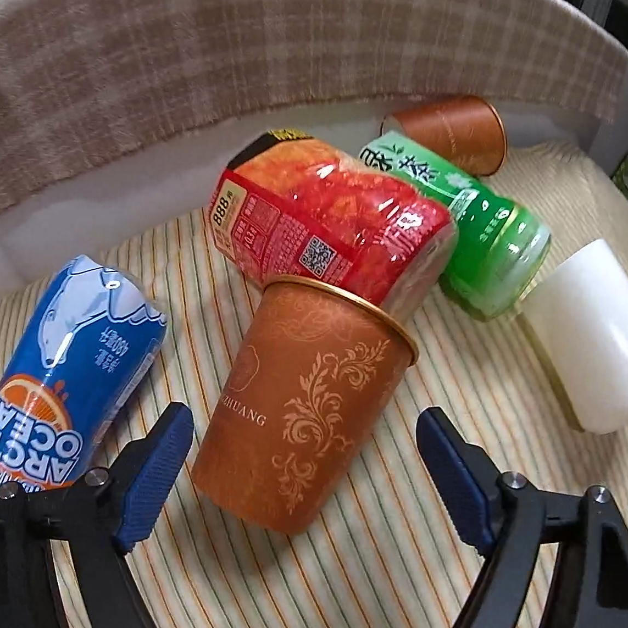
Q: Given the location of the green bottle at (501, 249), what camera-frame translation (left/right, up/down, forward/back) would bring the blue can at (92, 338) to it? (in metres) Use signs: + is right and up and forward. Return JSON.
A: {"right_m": 0.186, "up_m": 0.043, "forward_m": 0.023}
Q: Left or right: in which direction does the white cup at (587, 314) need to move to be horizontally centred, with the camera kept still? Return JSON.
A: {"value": "left"}
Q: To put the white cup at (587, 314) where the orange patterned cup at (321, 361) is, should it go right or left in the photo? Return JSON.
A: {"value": "left"}
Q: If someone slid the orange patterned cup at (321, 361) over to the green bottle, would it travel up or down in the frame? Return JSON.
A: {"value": "up"}
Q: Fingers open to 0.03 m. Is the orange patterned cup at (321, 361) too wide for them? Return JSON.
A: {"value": true}
